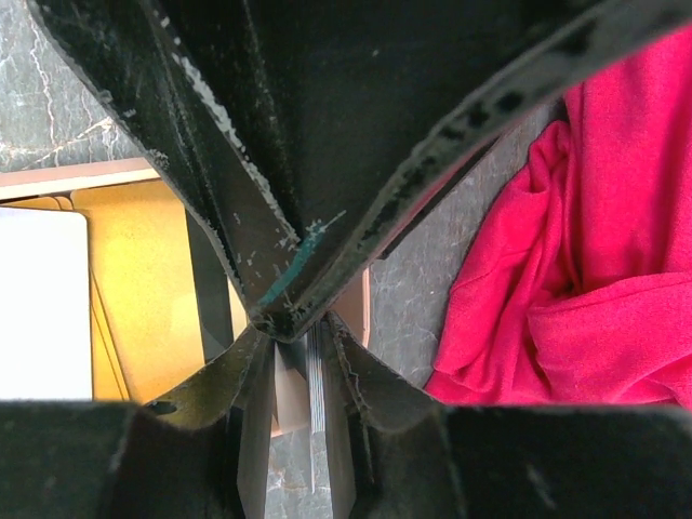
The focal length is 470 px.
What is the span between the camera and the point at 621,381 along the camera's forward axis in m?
0.186

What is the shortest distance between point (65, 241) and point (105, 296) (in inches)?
0.95

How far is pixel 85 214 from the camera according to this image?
0.143m

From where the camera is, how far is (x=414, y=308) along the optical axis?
0.767 feet

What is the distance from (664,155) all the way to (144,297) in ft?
0.677

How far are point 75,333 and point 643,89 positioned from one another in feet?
0.760

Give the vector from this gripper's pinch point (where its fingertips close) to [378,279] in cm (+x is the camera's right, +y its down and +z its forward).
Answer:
(3.1, -0.8, 7.2)

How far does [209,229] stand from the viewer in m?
0.082

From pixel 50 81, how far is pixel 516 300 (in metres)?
0.206

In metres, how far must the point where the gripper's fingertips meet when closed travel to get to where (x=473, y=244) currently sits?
0.114

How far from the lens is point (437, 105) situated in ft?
0.144

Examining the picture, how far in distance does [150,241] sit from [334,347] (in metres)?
0.088

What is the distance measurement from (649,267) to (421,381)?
11.4 centimetres

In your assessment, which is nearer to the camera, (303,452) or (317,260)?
(317,260)

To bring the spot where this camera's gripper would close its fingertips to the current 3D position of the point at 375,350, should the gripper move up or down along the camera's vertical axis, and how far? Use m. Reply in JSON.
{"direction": "down", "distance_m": 0.028}

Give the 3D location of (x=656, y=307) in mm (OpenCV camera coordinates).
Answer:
(110, 17, 178)

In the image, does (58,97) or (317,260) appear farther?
(58,97)

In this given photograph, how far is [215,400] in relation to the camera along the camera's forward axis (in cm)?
7.3

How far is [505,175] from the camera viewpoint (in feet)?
0.759

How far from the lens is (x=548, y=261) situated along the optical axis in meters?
0.221

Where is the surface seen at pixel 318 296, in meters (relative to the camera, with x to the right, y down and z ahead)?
(-0.005, 0.006, 0.076)

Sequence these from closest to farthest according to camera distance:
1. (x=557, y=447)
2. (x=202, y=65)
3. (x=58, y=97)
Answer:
(x=557, y=447) → (x=202, y=65) → (x=58, y=97)

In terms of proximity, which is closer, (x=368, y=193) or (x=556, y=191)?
(x=368, y=193)

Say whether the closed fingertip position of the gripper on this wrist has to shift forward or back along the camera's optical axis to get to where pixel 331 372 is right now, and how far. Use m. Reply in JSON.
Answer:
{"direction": "back", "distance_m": 0.055}

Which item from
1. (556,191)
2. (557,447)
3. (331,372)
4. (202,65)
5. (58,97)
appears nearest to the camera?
(557,447)

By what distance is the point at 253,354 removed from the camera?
0.098 meters

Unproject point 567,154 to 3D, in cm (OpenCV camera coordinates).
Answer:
(9.8, -4.7, 21.9)
